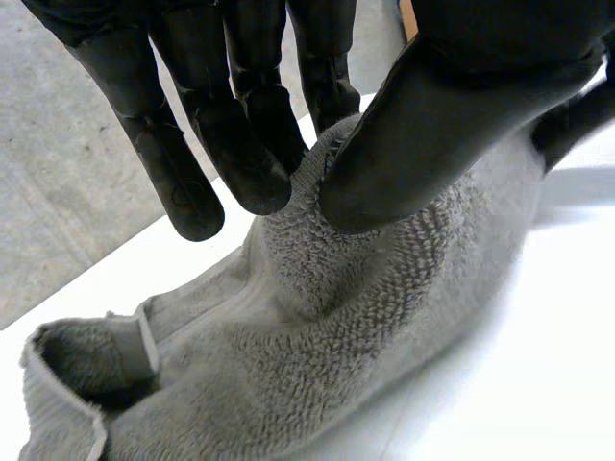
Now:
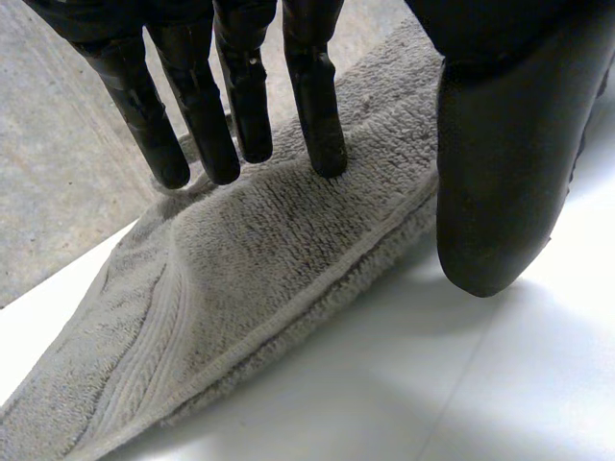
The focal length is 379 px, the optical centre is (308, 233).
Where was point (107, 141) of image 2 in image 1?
[37, 208]
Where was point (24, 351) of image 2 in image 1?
out of view
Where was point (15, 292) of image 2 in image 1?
out of view
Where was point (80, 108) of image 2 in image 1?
[8, 176]
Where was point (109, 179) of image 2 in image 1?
[39, 245]
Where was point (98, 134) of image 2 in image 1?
[28, 202]
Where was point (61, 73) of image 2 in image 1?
out of view
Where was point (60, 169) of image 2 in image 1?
out of view
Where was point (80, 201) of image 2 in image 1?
[7, 270]
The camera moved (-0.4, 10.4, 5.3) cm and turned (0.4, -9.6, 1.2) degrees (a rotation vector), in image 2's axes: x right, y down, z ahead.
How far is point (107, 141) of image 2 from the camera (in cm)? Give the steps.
Same point in image 1: (37, 208)
Lens distortion: small
Corrected for the turn = (37, 208) rotated by (-0.4, 9.6, -1.2) degrees = (123, 217)
Parallax in y = 217 - 141 = 76 px
Pixels from centre = 217 - 233 = -16 px
Depth = (focal length * move down - pixels from centre * move ahead) / parallax = (379 * 10.4 - (-16) * 5.3) / 76 = (3941.6 - (-84.8)) / 76 = 4026.4 / 76 = 53.0 cm
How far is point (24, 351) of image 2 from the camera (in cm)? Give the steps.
Same point in image 1: out of view, so can't triangulate
Depth by eye ≈ 32.4 cm
